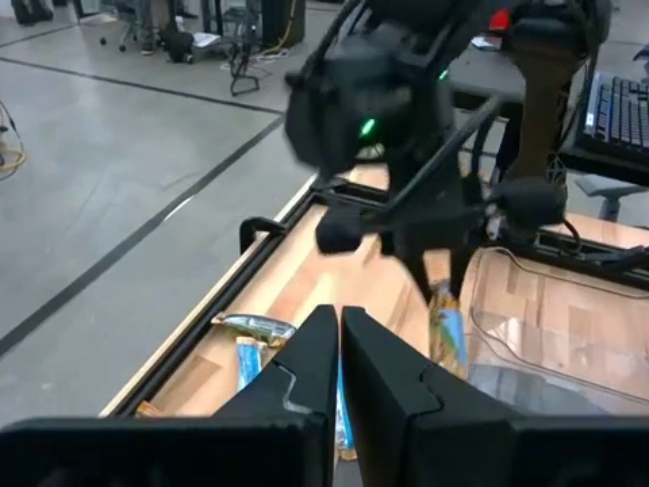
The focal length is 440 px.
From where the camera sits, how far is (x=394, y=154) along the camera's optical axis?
32.1cm

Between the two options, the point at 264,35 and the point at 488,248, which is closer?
the point at 488,248

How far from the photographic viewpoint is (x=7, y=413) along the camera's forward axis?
1343 mm

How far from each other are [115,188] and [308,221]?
77.48 inches

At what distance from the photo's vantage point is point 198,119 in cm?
308.4

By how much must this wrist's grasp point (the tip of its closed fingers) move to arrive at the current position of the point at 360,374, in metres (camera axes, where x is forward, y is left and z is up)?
(-0.028, -0.003, -0.004)

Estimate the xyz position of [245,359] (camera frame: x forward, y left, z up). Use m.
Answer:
(0.526, 0.097, -0.140)

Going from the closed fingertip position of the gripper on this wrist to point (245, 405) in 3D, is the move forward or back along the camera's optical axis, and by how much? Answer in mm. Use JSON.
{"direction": "back", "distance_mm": 50}

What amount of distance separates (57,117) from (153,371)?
3.23m

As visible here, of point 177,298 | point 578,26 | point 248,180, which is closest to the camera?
point 578,26

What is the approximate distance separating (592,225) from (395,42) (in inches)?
27.25

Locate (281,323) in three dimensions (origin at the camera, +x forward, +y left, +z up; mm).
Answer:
(572, 57, -106)

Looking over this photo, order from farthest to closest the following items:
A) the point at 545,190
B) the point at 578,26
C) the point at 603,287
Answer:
the point at 603,287 > the point at 578,26 > the point at 545,190

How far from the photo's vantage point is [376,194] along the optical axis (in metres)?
0.85

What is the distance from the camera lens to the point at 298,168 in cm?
261.7

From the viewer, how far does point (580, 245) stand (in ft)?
2.42

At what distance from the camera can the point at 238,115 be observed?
10.325ft

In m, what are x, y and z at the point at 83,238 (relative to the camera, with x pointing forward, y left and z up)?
(2.033, 1.163, 0.023)

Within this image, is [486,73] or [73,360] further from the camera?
[73,360]

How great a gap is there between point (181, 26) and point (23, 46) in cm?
168.6

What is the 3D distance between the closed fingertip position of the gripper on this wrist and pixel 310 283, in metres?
0.56

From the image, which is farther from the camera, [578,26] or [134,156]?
[134,156]

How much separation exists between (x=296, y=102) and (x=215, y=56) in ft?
14.10

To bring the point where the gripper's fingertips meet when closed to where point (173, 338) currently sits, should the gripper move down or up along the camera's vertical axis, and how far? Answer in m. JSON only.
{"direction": "down", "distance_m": 0.105}

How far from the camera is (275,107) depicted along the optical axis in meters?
3.33

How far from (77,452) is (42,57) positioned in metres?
5.12

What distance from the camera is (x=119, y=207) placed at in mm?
2240
